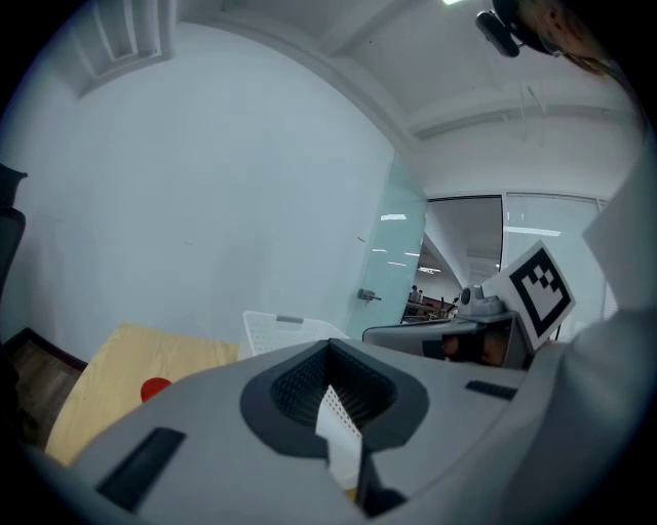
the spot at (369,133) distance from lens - 112.7 centimeters
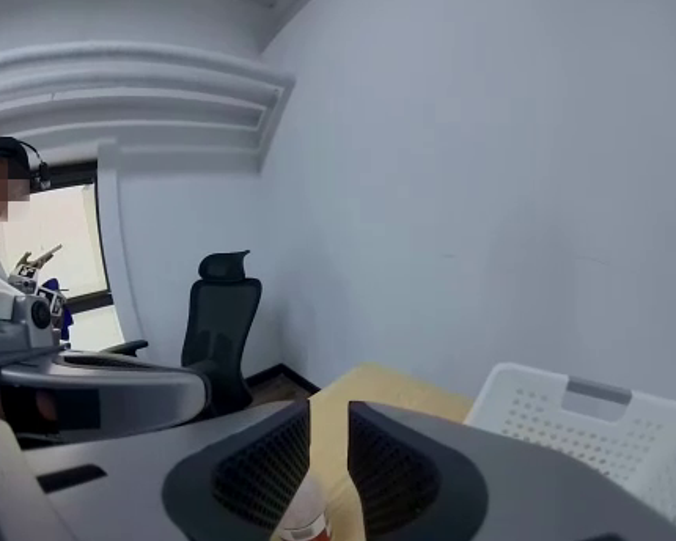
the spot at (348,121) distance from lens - 97.5 centimeters
